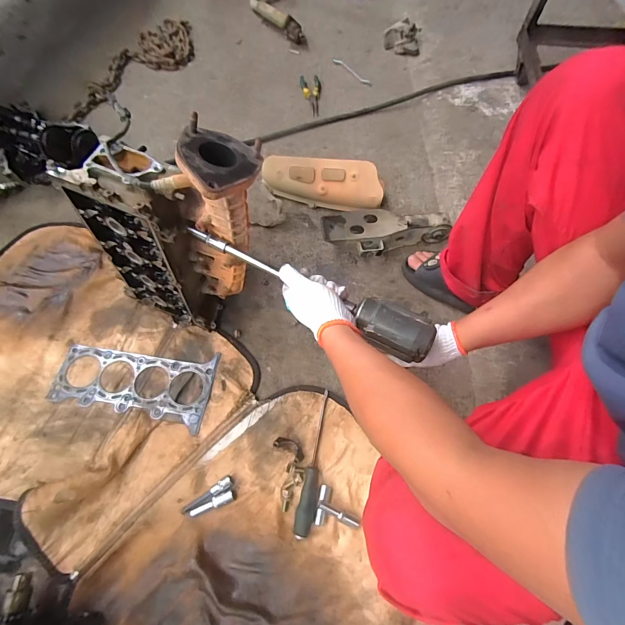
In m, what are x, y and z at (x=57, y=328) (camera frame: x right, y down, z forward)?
(-0.569, 0.036, 0.748)

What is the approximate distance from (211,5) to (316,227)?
120.8 cm

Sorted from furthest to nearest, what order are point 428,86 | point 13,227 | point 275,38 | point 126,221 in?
point 275,38 → point 428,86 → point 13,227 → point 126,221

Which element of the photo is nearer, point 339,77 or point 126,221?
point 126,221

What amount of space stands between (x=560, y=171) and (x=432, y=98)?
2.920ft

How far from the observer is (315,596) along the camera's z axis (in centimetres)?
55.9

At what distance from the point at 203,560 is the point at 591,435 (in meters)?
0.598

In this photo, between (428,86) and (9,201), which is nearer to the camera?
(9,201)

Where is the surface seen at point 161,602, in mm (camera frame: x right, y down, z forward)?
(-245, 469, 544)

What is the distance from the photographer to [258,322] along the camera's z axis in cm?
77.9

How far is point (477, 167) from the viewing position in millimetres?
942

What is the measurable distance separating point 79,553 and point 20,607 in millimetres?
84

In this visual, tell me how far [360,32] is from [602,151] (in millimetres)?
1343

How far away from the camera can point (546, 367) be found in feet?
2.249

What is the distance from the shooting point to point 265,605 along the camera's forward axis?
21.59 inches

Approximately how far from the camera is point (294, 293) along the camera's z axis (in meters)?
0.508

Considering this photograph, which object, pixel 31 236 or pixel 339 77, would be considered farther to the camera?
pixel 339 77

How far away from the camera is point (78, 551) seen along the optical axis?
56.0cm

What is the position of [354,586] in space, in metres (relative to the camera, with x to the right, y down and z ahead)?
(0.071, 0.458, 0.561)

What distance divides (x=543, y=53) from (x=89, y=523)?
67.16 inches

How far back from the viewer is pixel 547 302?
424mm

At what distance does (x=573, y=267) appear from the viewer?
0.402 meters

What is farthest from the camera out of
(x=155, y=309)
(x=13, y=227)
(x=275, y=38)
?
(x=275, y=38)
